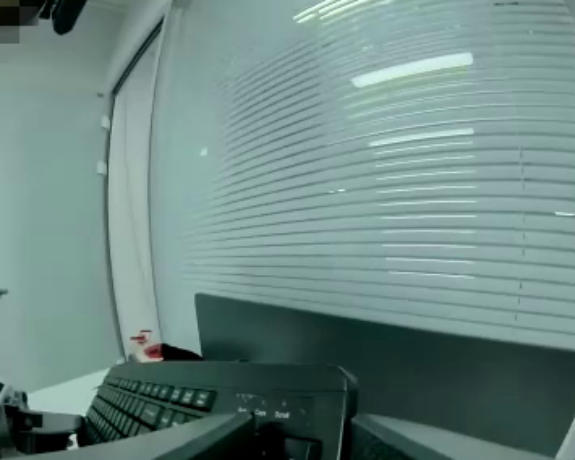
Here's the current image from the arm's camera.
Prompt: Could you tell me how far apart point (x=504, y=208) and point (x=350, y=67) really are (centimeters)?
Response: 33.4 cm

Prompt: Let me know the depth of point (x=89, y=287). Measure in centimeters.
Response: 129.9 cm

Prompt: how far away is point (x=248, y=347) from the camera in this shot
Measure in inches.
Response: 18.9 in

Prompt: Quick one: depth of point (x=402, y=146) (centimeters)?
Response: 33.6 cm

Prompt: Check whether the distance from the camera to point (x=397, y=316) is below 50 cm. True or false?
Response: true

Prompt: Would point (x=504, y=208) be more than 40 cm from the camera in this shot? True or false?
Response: false

